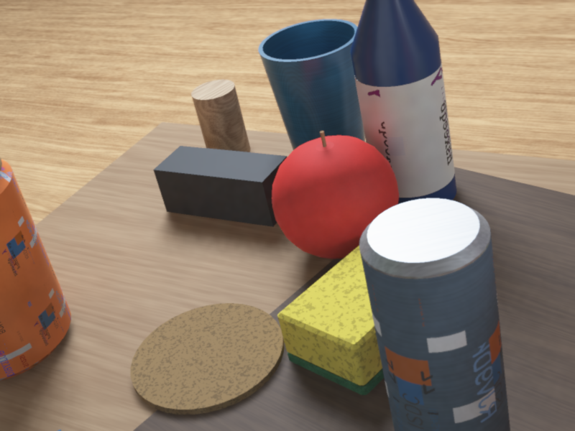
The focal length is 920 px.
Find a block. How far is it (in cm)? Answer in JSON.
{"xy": [219, 184], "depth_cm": 65.1}
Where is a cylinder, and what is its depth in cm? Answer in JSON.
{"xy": [221, 116], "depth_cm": 72.0}
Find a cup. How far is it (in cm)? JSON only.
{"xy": [314, 80], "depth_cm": 63.0}
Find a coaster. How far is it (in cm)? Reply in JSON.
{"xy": [207, 358], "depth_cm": 53.5}
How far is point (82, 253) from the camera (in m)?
0.670
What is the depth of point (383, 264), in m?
0.361
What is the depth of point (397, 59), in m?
0.564
